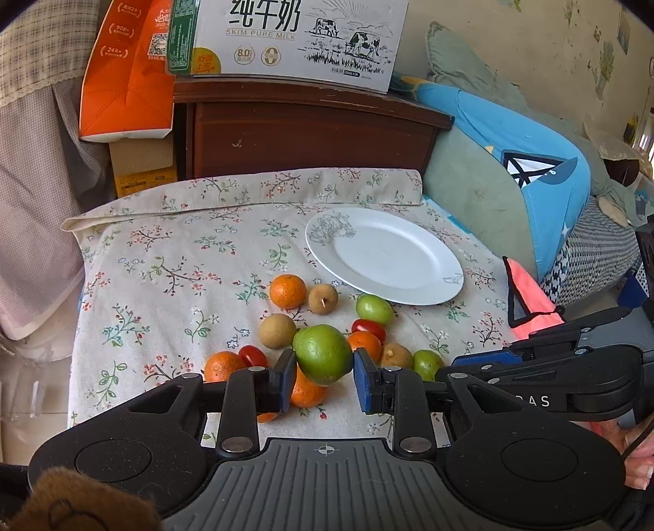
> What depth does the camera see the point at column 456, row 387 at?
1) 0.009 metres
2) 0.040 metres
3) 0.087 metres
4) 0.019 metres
3) 0.087 metres
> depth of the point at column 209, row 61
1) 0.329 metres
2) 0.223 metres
1) 0.329 metres
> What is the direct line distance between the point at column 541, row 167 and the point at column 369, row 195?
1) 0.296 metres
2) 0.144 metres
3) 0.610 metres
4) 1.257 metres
1) 0.296 metres
